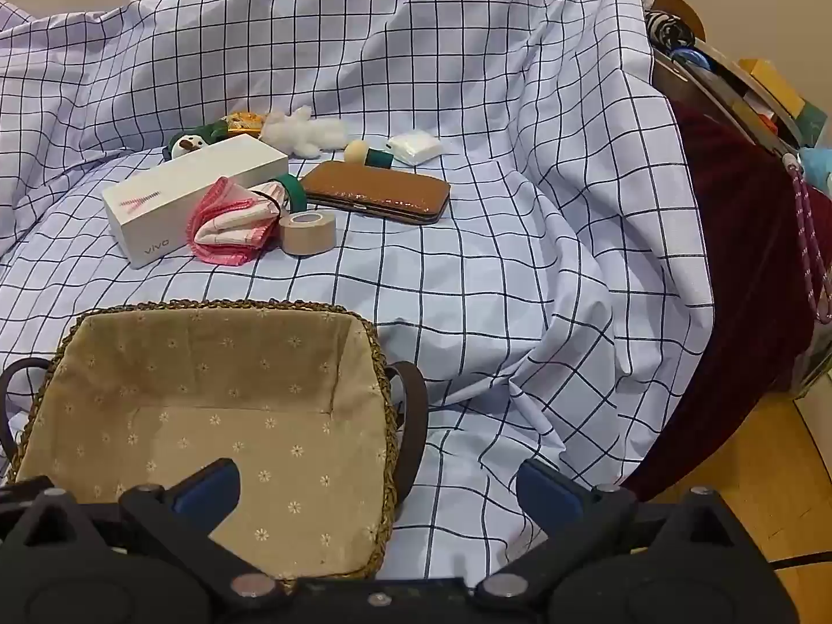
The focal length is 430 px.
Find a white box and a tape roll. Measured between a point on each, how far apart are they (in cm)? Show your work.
White box: pixel (151, 205), depth ≈ 32.6 cm
Tape roll: pixel (308, 234), depth ≈ 33.3 cm
Difference across the image ≈ 15.0 cm
Depth difference = 33.3 − 32.6 = 0.7 cm
Straight-line distance = √(difference across the image² + depth difference²) = √(15.0² + 0.7²) = 15.0 cm
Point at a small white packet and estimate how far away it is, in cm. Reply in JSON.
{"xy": [411, 148], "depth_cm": 48.3}
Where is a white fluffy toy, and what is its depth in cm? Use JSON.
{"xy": [302, 135], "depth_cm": 48.1}
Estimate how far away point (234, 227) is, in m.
0.328
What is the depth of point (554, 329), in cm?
29.8
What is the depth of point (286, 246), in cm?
34.2
